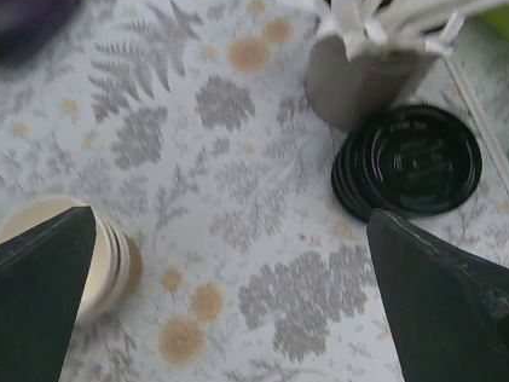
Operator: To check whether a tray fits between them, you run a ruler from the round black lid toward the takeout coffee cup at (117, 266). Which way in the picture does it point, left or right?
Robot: Left
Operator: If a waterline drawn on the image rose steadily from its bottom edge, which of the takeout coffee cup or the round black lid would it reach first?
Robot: The takeout coffee cup
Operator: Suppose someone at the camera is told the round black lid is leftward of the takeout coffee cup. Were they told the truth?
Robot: No
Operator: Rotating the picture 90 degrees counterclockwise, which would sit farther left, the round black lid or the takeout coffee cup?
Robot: The round black lid
